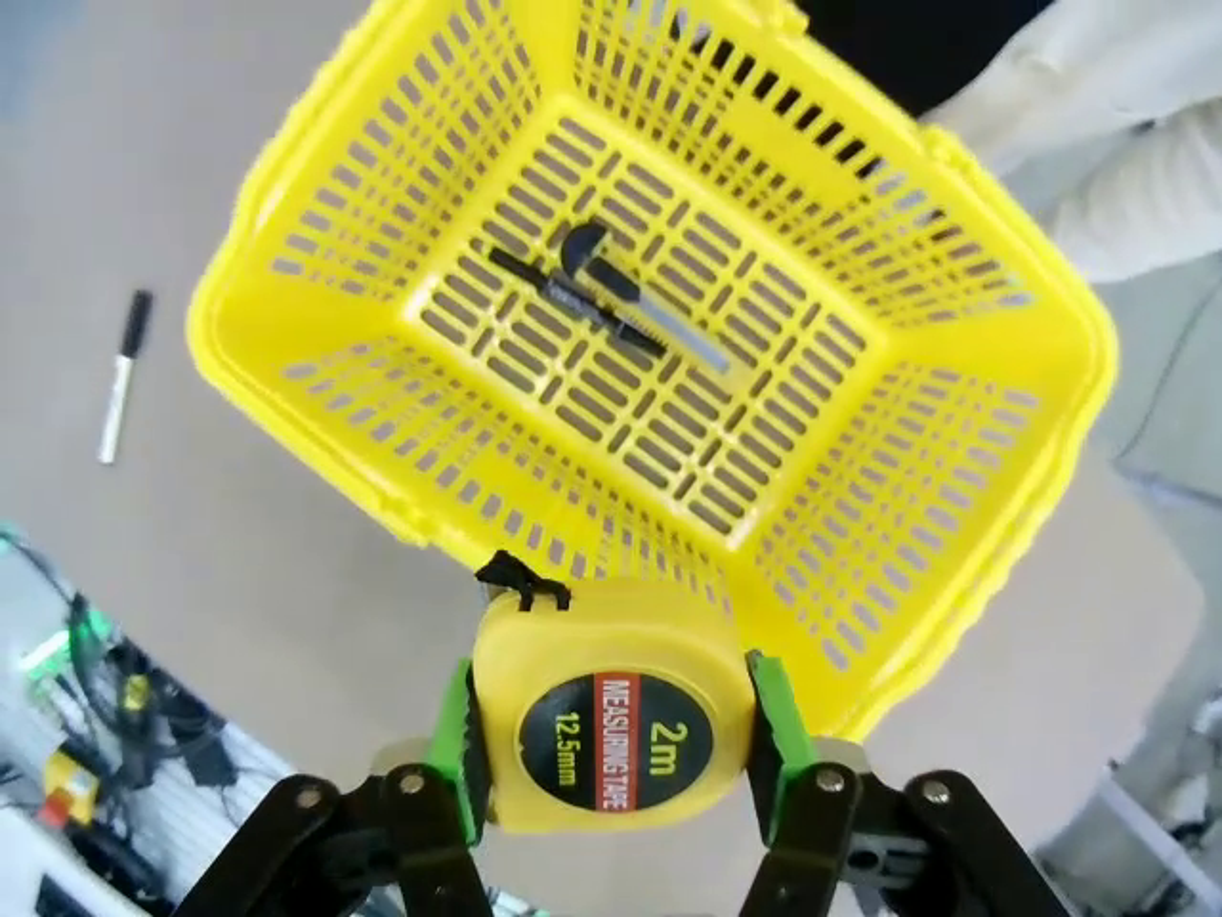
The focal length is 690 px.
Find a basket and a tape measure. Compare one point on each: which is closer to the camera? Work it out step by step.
Basket: at (846, 488), depth ≈ 39.3 cm
Tape measure: at (613, 688), depth ≈ 11.5 cm
Comparison: 11.5 < 39.3
Closer: tape measure
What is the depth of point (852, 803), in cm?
8.9
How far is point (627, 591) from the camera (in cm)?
12.6
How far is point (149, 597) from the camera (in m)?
0.469
